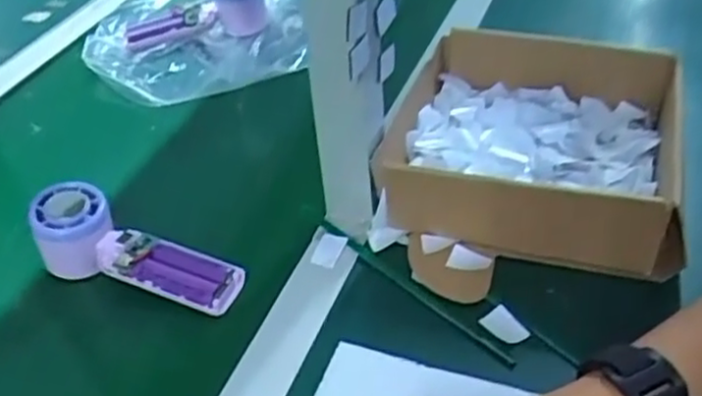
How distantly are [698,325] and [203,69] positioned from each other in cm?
55.0

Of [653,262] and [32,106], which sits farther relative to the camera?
[32,106]

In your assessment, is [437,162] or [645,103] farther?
[645,103]

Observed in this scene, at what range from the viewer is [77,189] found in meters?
0.550

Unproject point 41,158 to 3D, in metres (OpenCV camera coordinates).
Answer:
(-0.316, -0.040, 0.749)

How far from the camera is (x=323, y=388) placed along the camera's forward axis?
1.489 ft

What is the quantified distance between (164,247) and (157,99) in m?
0.245

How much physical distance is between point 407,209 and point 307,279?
9.1 cm

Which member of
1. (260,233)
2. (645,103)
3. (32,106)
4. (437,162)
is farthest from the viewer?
(260,233)

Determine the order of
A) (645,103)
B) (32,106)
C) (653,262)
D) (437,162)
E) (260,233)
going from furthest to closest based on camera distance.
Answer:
(260,233)
(32,106)
(645,103)
(437,162)
(653,262)

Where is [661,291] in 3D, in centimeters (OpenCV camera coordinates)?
(22.1, 6.6, 51.3)

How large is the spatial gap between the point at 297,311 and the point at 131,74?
37.6 cm

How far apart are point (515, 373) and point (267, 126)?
407mm

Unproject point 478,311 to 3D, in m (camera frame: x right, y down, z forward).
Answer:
(0.090, 0.079, 0.508)

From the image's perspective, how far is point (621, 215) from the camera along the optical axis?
0.491 m

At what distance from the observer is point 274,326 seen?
508mm

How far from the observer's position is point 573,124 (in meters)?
0.633

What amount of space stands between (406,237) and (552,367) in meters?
0.155

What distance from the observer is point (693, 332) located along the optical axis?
0.418 meters

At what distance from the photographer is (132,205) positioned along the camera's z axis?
30.95 inches

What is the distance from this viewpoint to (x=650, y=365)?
0.396 meters

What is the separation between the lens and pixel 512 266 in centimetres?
53.6

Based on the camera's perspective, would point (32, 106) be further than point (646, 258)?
Yes
